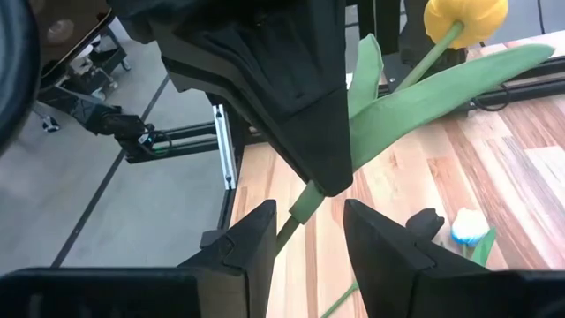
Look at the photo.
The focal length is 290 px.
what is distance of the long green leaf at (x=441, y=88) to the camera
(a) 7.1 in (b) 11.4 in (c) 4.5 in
c
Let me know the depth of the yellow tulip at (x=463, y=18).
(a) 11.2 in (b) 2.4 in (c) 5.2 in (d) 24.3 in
c
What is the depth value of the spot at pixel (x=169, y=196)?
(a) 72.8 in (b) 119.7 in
a
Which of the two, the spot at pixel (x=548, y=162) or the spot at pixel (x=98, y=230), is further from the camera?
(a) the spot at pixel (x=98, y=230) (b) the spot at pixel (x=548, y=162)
a
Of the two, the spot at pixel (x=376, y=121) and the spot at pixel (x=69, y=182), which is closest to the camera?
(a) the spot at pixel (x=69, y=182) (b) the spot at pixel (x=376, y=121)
b
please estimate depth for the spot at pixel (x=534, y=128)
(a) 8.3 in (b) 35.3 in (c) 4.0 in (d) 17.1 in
d
